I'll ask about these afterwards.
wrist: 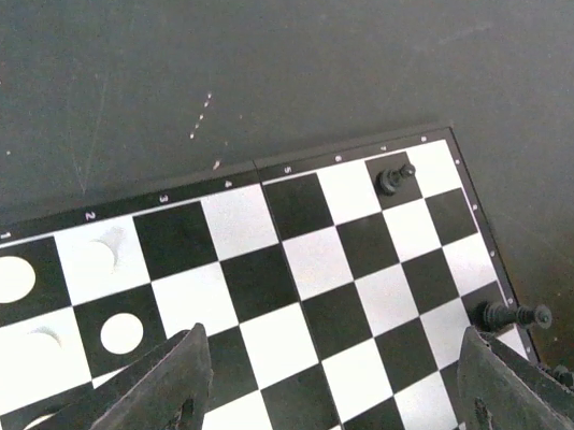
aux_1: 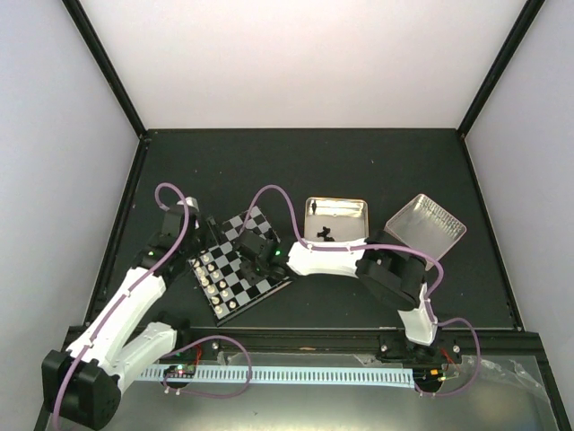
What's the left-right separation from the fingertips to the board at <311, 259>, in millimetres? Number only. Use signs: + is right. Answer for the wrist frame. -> -14
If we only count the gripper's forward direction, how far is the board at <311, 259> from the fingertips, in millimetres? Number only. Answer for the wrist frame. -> 115
